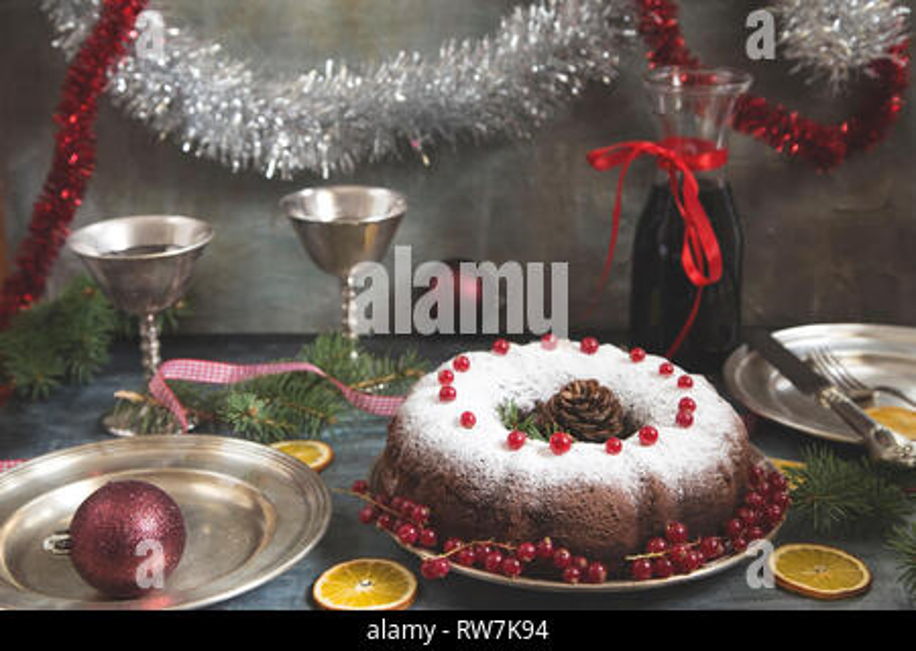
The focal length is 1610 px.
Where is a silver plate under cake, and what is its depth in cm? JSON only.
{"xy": [609, 584], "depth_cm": 95.9}
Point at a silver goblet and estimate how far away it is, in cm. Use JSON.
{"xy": [141, 273], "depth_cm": 116.9}
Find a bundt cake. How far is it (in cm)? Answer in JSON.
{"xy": [566, 466], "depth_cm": 98.2}
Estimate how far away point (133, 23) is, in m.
1.27
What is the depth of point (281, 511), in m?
1.06
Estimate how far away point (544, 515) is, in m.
0.98
